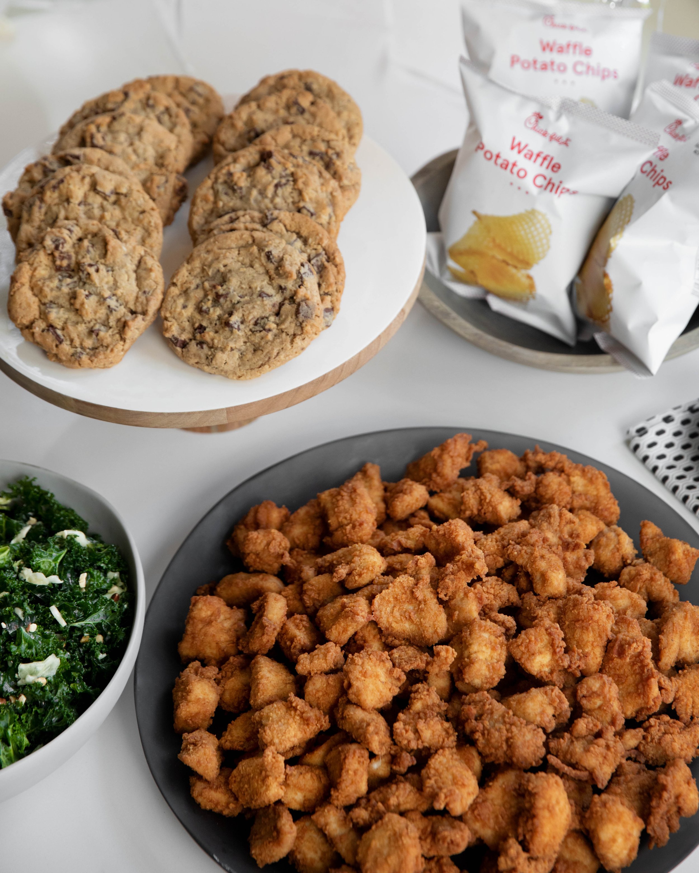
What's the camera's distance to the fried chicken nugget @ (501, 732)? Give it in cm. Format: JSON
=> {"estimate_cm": 54.1}
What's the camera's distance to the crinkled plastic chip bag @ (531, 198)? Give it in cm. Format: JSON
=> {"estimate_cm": 70.2}
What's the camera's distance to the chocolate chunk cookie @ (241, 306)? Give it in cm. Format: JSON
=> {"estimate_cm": 59.4}
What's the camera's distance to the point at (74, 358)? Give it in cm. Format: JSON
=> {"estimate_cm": 58.3}
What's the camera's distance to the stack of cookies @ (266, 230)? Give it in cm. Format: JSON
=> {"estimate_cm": 61.3}
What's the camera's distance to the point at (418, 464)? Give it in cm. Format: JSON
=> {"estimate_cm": 68.2}
